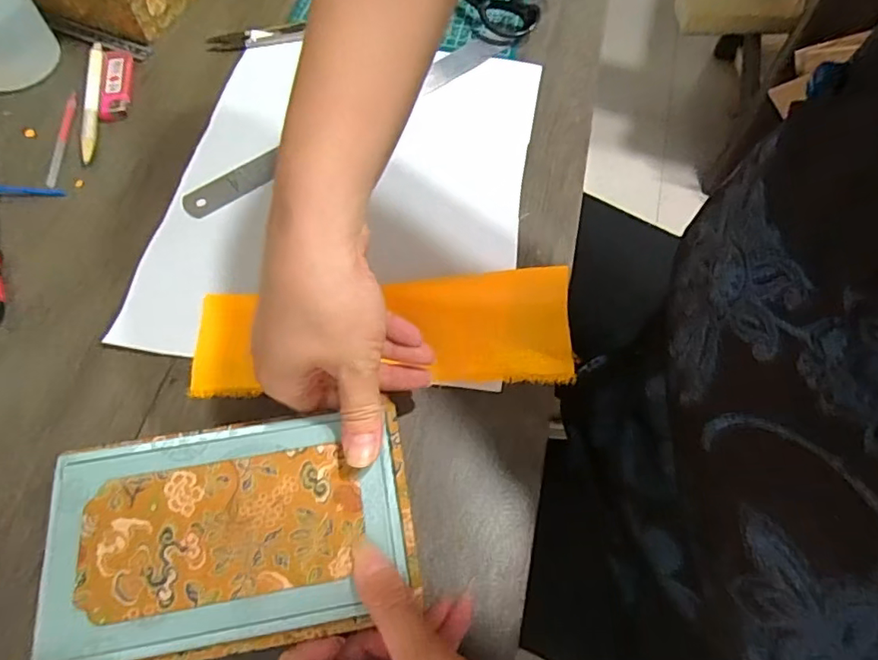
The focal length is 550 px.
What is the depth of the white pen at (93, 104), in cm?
46.7
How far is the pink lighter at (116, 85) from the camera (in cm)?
47.8
